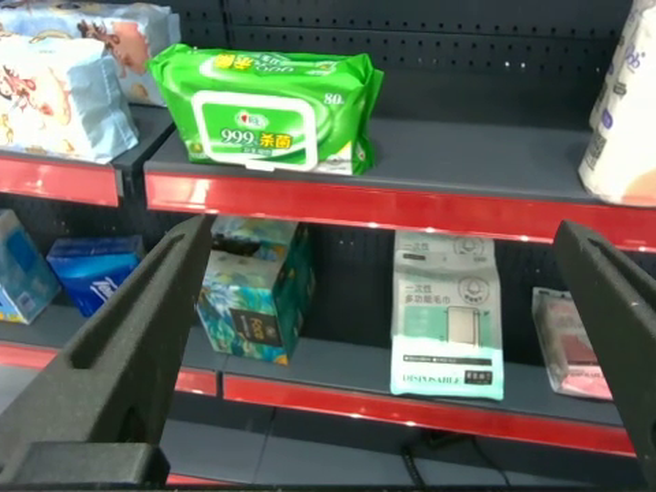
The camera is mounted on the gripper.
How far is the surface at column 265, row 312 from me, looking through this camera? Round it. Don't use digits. sixty-four centimetres
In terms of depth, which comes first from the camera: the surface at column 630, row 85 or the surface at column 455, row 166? the surface at column 630, row 85
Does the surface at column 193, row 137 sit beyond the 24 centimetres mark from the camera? yes
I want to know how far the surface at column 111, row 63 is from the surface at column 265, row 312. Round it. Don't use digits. thirty-five centimetres
